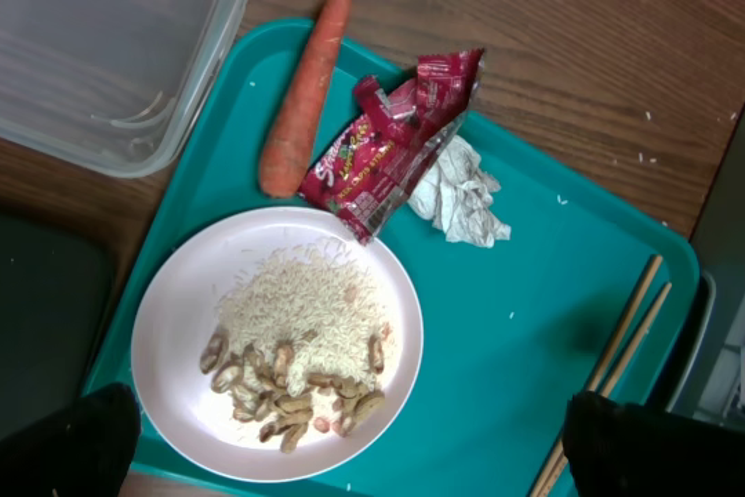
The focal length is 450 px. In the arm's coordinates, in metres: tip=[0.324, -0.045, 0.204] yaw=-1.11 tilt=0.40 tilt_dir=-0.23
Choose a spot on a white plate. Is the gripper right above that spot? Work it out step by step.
White plate: pixel (224, 250)
Where the gripper would land: (269, 255)
Offset right in the image ≈ -0.029 m
Offset up in the image ≈ 0.005 m
Image right, in the arm's axes = (cos(yaw), sin(yaw)) = (cos(-1.11), sin(-1.11)) = (0.445, -0.896)
Image up, in the arm's axes = (-sin(yaw), cos(yaw)) = (0.896, 0.445)
Move = offset right × image right + offset up × image up = -0.029 × (0.445, -0.896) + 0.005 × (0.896, 0.445) = (-0.008, 0.028) m
Target = tip + move = (0.324, -0.045) + (-0.008, 0.028) = (0.316, -0.017) m
Distance to move = √((-0.008)² + 0.028²) = 0.029 m
Lined up (within 0.02 m)? 0.029 ≥ 0.02, so no
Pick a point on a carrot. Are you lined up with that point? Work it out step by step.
Carrot: pixel (286, 156)
Where the gripper would land: (269, 255)
Offset right in the image ≈ 0.009 m
Offset up in the image ≈ 0.063 m
Image right, in the arm's axes = (cos(yaw), sin(yaw)) = (cos(-1.11), sin(-1.11)) = (0.445, -0.896)
Image up, in the arm's axes = (-sin(yaw), cos(yaw)) = (0.896, 0.445)
Move = offset right × image right + offset up × image up = 0.009 × (0.445, -0.896) + 0.063 × (0.896, 0.445) = (0.060, 0.020) m
Target = tip + move = (0.324, -0.045) + (0.060, 0.020) = (0.384, -0.025) m
Distance to move = √(0.060² + 0.020²) = 0.063 m
Lined up (within 0.02 m)? 0.063 ≥ 0.02, so no
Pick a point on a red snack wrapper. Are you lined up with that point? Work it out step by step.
Red snack wrapper: pixel (359, 184)
Where the gripper would land: (269, 255)
Offset right in the image ≈ 0.057 m
Offset up in the image ≈ 0.047 m
Image right, in the arm's axes = (cos(yaw), sin(yaw)) = (cos(-1.11), sin(-1.11)) = (0.445, -0.896)
Image up, in the arm's axes = (-sin(yaw), cos(yaw)) = (0.896, 0.445)
Move = offset right × image right + offset up × image up = 0.057 × (0.445, -0.896) + 0.047 × (0.896, 0.445) = (0.067, -0.030) m
Target = tip + move = (0.324, -0.045) + (0.067, -0.030) = (0.391, -0.075) m
Distance to move = √(0.067² + (-0.030)²) = 0.073 m
Lined up (within 0.02 m)? 0.073 ≥ 0.02, so no
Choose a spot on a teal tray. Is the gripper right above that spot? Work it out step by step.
Teal tray: pixel (464, 446)
Where the gripper would land: (269, 255)
Offset right in the image ≈ 0.151 m
Offset up in the image ≈ -0.161 m
Image right, in the arm's axes = (cos(yaw), sin(yaw)) = (cos(-1.11), sin(-1.11)) = (0.445, -0.896)
Image up, in the arm's axes = (-sin(yaw), cos(yaw)) = (0.896, 0.445)
Move = offset right × image right + offset up × image up = 0.151 × (0.445, -0.896) + (-0.161) × (0.896, 0.445) = (-0.077, -0.207) m
Target = tip + move = (0.324, -0.045) + (-0.077, -0.207) = (0.247, -0.252) m
Distance to move = √((-0.077)² + (-0.207)²) = 0.221 m
Lined up (within 0.02 m)? 0.221 ≥ 0.02, so no
